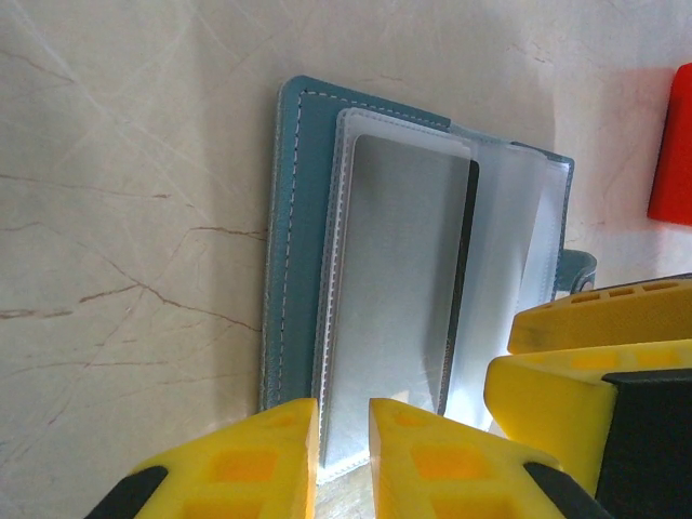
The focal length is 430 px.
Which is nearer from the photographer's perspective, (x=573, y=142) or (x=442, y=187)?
(x=442, y=187)

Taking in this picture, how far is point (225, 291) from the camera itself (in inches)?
3.65

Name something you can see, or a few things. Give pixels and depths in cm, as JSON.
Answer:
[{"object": "table", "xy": [130, 216], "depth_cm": 7.8}, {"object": "card holder", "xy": [294, 249], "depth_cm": 9.6}, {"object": "pocketed credit card", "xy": [406, 281], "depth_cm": 11.8}]

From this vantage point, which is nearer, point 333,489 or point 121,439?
point 121,439

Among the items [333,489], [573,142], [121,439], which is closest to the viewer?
[121,439]

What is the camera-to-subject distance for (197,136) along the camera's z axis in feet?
0.274

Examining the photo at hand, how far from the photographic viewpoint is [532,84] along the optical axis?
17.1 centimetres

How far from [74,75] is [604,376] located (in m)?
0.117

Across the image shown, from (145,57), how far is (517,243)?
135mm

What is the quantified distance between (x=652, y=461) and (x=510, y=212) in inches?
3.52

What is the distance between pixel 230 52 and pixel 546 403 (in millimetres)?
105

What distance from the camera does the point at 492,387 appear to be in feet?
0.390

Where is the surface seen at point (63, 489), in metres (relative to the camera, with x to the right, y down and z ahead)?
(-0.050, 0.042, 0.077)

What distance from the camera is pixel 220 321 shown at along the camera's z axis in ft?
0.305

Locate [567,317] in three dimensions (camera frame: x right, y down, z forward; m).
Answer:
(0.083, 0.020, 0.153)

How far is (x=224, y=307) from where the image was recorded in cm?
9.3

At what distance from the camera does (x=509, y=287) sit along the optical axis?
0.528 feet

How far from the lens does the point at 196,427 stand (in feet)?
0.304
